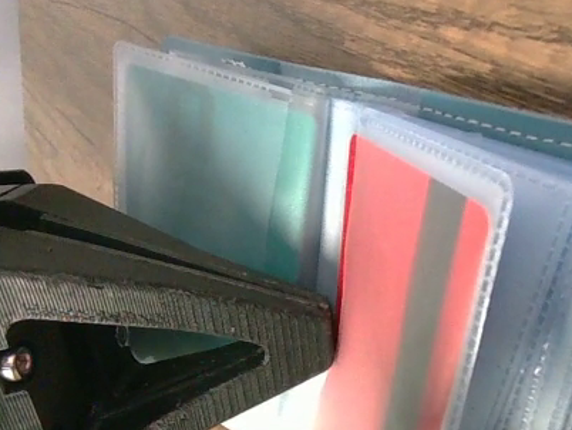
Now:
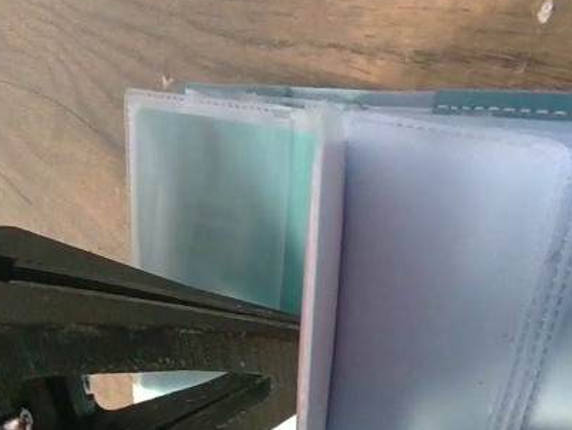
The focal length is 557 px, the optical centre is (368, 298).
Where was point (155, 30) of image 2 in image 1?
out of view
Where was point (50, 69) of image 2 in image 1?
out of view
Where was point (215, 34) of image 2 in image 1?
out of view
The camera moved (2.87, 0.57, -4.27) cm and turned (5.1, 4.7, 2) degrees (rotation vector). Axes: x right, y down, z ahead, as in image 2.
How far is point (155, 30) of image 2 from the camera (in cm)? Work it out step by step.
Same point in image 1: out of view, so can't triangulate
Estimated depth ≈ 19.2 cm
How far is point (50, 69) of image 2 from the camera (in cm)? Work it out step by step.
Same point in image 1: out of view, so can't triangulate
Estimated depth ≈ 27.7 cm
